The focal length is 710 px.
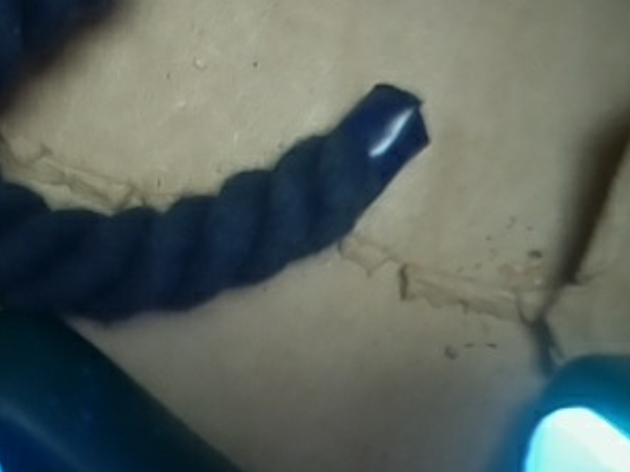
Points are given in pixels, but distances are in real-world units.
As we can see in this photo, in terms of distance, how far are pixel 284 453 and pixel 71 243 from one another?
0.051 meters

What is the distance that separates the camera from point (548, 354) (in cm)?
12.9

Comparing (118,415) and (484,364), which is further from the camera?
(484,364)

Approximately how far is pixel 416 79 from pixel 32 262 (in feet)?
0.228

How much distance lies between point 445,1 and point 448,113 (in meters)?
0.019

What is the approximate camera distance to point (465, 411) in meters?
0.126

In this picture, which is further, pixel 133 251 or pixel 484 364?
pixel 484 364

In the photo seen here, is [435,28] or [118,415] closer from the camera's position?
[118,415]

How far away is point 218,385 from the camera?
0.383 ft

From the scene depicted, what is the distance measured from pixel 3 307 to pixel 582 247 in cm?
9.8

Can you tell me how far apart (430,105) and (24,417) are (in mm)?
81

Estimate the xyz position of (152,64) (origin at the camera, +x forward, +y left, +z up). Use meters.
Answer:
(0.111, 0.026, 0.028)

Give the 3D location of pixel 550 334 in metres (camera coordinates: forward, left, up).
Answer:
(0.129, -0.041, -0.017)

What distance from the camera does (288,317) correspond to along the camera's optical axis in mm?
119

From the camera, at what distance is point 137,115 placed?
0.364 ft

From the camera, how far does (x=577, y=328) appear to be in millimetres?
123

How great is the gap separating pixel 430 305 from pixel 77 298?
2.34 inches

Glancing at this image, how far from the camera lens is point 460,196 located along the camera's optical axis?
0.124 m

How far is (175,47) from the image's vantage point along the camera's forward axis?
111 millimetres

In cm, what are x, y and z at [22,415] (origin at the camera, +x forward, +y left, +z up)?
(9.2, 3.9, -2.5)

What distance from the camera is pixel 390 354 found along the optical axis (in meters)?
0.123
